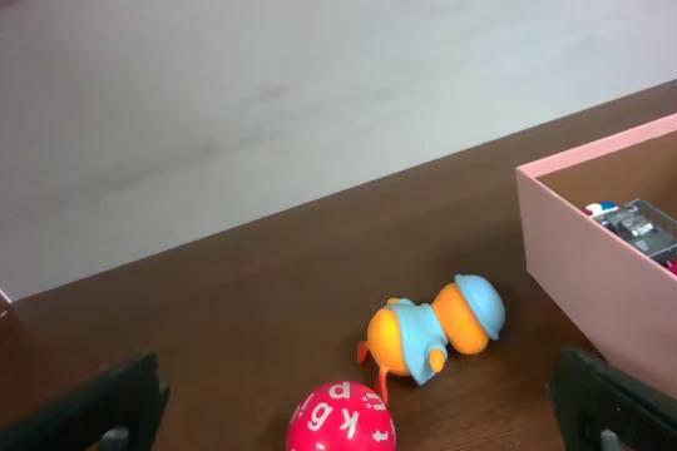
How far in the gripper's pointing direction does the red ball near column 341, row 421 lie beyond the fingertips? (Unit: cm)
7.5
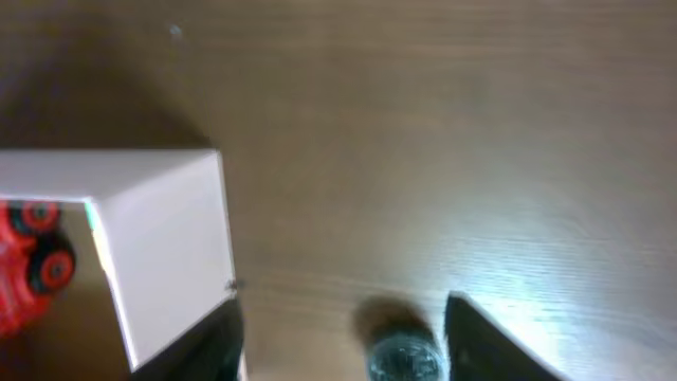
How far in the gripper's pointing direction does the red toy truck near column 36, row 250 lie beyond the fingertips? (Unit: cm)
11.3
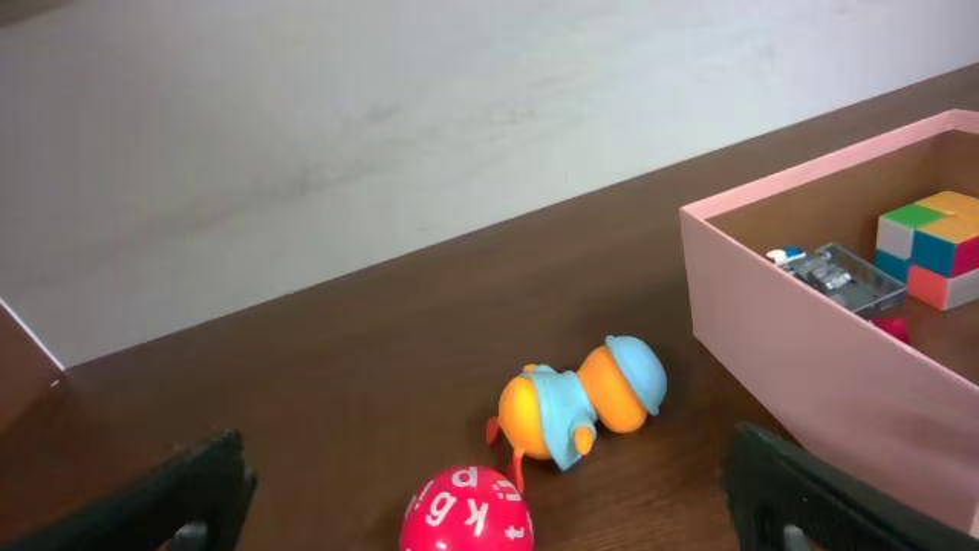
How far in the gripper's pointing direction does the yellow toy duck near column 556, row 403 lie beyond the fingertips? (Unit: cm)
15.5
